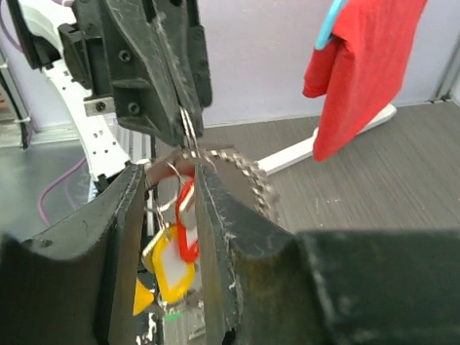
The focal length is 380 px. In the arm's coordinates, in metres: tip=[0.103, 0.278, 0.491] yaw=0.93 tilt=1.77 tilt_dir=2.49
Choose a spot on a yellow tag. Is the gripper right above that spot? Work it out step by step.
Yellow tag: at (173, 273)
Going straight down, the gripper lands: below the image
Error right in the image ≈ 0.000 m
Error up in the image ≈ -0.021 m (as if seen from straight overhead; perspective puts the point's pixel above the landing spot)
Image right, in the arm's axes = (cos(yaw), sin(yaw)) = (cos(0.93), sin(0.93)) = (0.598, 0.802)
Image up, in the arm's axes = (-sin(yaw), cos(yaw)) = (-0.802, 0.598)
Move = error right · image right + error up · image up = 0.000 · (0.598, 0.802) + (-0.021) · (-0.802, 0.598) = (0.017, -0.013) m
Goal = tip + move = (0.103, 0.278) + (0.017, -0.013) = (0.120, 0.265) m
Length of the move = √(0.017² + (-0.013)²) = 0.021 m
Lined up (within 0.02 m)? 0.021 ≥ 0.02, so no
